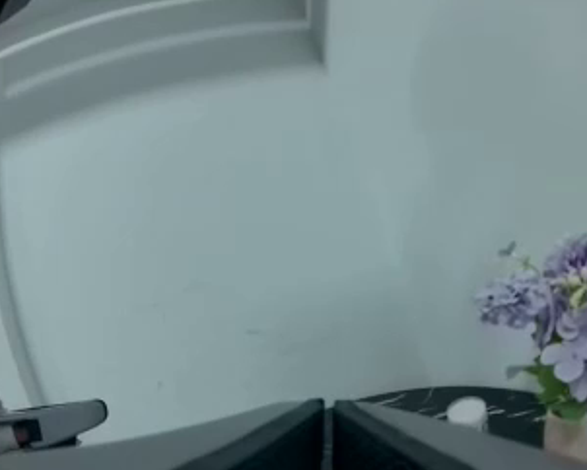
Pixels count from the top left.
Point (216, 270) is how far from point (203, 290), in inches? Tell me briefly. Around 2.1 inches, point to point.
For point (506, 214) and point (203, 290), which is farther from the camera? Tell me briefly. Point (203, 290) is the farther one.
I want to know how far point (405, 68) is from the camera. (in inches) Tell me briefly. It's about 20.5 inches away.
Between point (469, 342) and point (216, 270), which is further from where the shot was taken? Tell me briefly. The farther one is point (216, 270).
If I'm looking through this camera, how far away is point (405, 364), in inches? Tell me briefly. Looks like 27.9 inches.
Guess how far point (381, 321) is from the lens. (in inches) Tell me briefly. It's roughly 28.3 inches from the lens.
